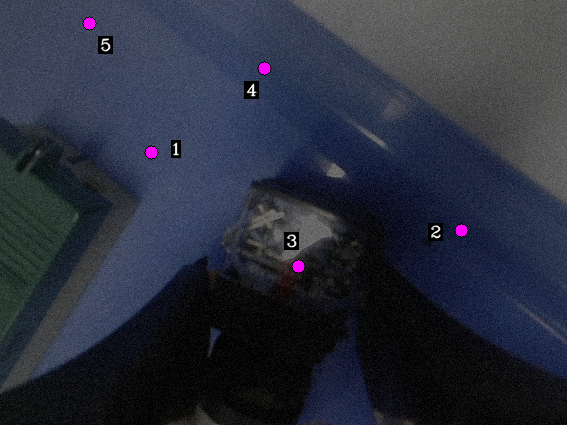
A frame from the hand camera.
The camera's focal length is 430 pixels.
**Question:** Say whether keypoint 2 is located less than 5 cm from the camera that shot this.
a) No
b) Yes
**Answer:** a)

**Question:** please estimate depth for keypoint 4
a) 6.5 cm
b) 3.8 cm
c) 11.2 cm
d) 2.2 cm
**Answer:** c)

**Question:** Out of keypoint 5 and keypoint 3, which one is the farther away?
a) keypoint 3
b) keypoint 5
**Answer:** b)

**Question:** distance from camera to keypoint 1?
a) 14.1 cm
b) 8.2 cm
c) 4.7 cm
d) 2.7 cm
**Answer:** a)

